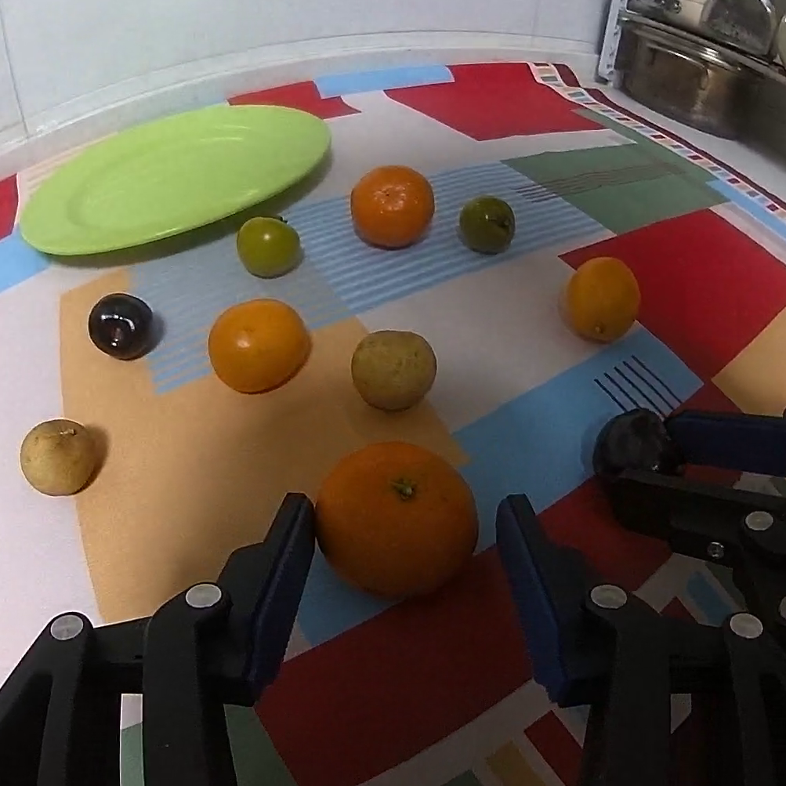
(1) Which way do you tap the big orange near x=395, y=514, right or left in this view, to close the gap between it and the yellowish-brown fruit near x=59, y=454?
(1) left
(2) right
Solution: 1
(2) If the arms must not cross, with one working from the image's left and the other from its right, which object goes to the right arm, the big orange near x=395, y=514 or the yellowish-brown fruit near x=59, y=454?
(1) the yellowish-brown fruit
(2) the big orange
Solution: 2
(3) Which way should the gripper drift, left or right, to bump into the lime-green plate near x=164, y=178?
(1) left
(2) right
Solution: 1
